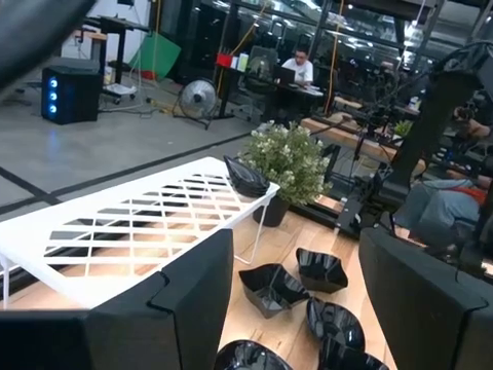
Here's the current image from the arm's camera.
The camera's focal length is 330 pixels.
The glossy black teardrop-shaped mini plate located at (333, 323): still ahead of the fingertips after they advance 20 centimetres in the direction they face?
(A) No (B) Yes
(B) Yes
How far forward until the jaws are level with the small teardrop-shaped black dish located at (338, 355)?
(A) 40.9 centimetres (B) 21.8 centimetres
(B) 21.8 centimetres
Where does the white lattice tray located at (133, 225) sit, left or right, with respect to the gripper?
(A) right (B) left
(B) left
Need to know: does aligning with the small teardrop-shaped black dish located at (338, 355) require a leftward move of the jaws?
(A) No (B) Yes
(A) No
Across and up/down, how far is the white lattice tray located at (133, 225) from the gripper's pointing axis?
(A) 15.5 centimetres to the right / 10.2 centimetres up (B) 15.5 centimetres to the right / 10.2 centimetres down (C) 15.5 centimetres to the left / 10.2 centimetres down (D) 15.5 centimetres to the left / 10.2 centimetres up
(C) 15.5 centimetres to the left / 10.2 centimetres down
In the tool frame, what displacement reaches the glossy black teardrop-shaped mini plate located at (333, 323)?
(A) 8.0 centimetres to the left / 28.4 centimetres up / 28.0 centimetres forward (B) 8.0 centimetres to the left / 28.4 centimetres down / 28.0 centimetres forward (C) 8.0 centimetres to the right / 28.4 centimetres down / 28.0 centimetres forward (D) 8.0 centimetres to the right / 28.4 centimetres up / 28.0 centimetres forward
(C) 8.0 centimetres to the right / 28.4 centimetres down / 28.0 centimetres forward
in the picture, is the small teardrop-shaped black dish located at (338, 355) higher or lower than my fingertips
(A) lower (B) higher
(A) lower
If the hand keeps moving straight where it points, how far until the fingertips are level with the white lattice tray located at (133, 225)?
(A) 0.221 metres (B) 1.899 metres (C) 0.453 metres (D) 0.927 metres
(A) 0.221 metres
